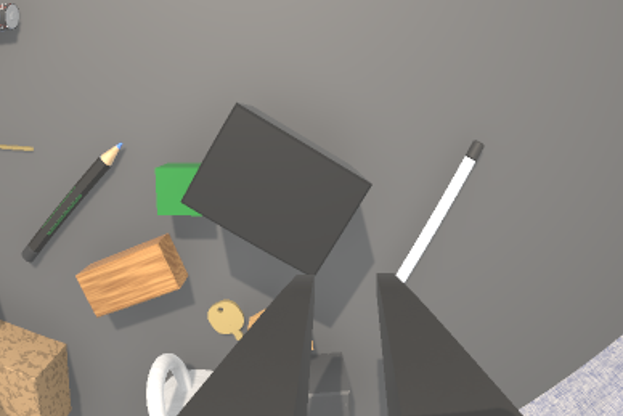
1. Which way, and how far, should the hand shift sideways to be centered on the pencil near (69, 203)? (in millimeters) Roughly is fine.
About 173 mm left, I think.
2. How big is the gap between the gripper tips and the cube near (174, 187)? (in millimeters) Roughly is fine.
The fingertips are 130 mm from the cube near (174, 187).
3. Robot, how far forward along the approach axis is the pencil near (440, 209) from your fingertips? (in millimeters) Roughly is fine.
The pencil near (440, 209): 121 mm.
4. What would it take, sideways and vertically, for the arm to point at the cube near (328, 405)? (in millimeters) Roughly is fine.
About 9 mm left and 124 mm down.
